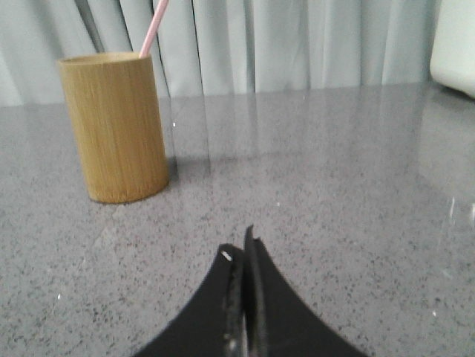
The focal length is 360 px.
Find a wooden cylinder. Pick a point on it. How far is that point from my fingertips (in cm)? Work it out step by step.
Where the fingertips would meet: pixel (244, 270), depth ~ 11.7 cm
Wooden cylinder: pixel (109, 87), depth ~ 30.5 cm
Forward = object depth - fingertip depth = 30.5 - 11.7 = 18.8 cm
Right of the fingertips ~ -10.7 cm
Down from the fingertips ~ -10.0 cm
Distance = sqrt(forward**2 + right**2 + down**2) = sqrt(18.8**2 + (-10.7)**2 + (-10.0)**2) = 23.8 cm
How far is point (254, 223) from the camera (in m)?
0.301
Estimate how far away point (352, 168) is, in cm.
38.7
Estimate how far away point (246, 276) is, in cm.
9.3
